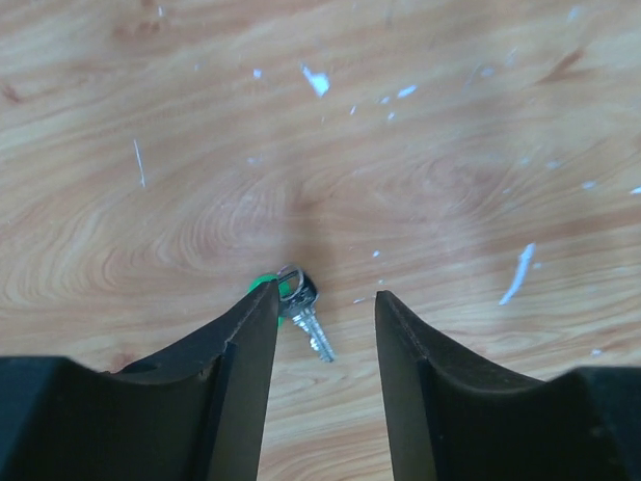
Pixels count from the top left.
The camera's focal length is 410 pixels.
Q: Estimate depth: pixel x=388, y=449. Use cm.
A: About 22.0 cm.
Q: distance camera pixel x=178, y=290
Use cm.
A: 20.8 cm or so.
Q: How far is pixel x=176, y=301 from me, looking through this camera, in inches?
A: It's about 8.2 in away.
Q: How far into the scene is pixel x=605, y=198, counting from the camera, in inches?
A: Maybe 7.8 in.
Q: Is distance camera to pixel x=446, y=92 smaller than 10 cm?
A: no
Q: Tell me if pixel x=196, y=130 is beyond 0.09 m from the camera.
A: yes
